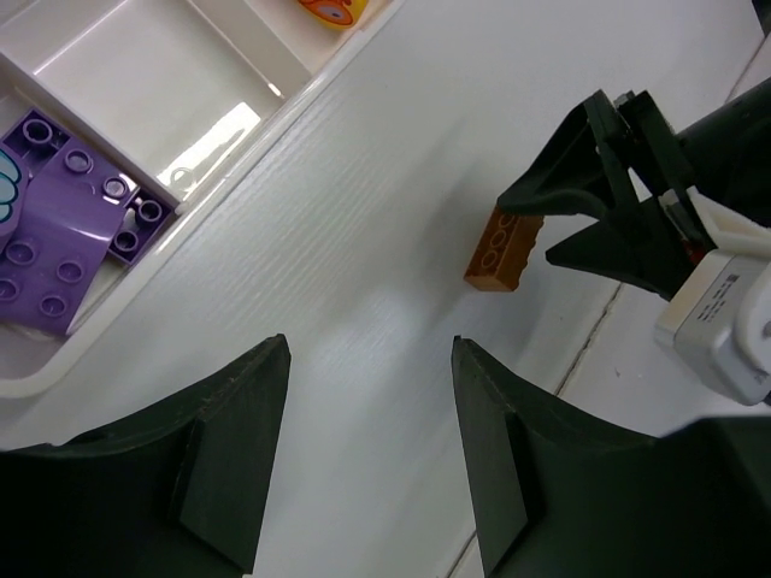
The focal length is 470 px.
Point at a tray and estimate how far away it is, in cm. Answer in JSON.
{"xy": [180, 72], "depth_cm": 22.7}
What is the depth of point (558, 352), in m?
0.36
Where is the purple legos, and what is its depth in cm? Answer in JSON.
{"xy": [60, 229], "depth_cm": 17.2}
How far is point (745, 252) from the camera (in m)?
0.17
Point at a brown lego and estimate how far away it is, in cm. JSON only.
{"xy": [506, 247], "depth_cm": 30.5}
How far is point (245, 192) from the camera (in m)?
0.25
